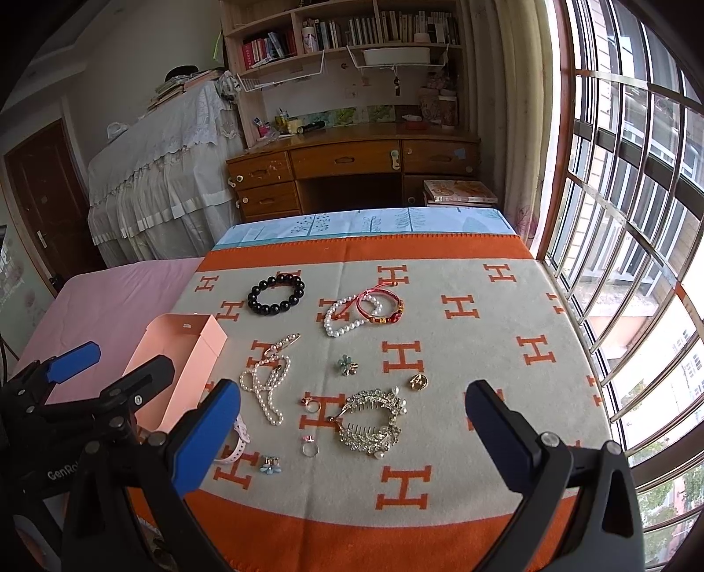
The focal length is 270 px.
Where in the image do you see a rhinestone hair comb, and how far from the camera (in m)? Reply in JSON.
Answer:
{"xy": [372, 423], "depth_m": 0.254}

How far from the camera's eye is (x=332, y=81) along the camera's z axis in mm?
1176

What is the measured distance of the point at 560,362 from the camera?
25.8cm

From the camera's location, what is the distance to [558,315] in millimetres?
308

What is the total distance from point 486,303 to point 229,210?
4.627 ft

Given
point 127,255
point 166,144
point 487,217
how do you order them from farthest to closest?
point 127,255
point 166,144
point 487,217

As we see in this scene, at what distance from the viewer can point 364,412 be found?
264 mm

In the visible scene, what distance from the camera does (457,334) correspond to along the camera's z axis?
0.317 metres

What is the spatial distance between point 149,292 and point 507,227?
1.037 meters

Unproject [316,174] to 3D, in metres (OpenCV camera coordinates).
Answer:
(-0.170, -0.591, 1.126)

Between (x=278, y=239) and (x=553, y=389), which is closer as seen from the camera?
(x=553, y=389)

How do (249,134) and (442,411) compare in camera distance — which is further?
(249,134)

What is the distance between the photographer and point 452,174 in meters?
1.027

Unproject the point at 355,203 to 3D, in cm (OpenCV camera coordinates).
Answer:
(1.3, -54.7, 139.8)

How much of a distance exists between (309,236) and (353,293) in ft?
0.682

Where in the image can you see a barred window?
(638,220)

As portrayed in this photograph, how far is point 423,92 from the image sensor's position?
110.3cm

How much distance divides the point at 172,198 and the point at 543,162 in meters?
1.637

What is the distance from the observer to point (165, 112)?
98.5 cm
